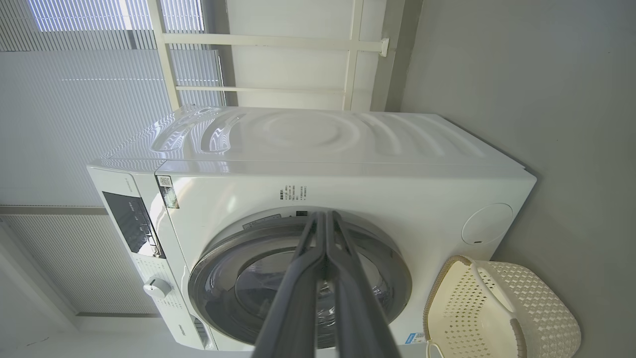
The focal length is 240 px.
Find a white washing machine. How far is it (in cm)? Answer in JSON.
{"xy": [318, 143], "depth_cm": 49.3}
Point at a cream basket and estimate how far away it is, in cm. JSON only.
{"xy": [516, 313], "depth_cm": 34.0}
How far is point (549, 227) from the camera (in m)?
0.43
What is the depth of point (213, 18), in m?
0.99
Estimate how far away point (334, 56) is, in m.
1.07
